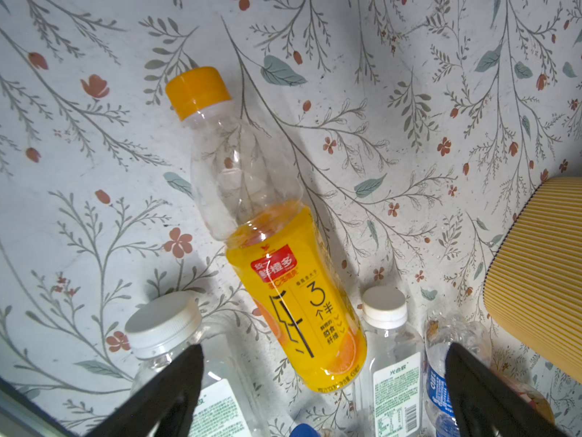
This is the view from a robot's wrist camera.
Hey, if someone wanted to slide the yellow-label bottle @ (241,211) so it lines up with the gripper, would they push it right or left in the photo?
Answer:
right
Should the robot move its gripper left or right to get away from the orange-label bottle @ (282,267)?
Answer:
right
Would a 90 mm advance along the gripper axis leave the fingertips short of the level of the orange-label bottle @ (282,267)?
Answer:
no
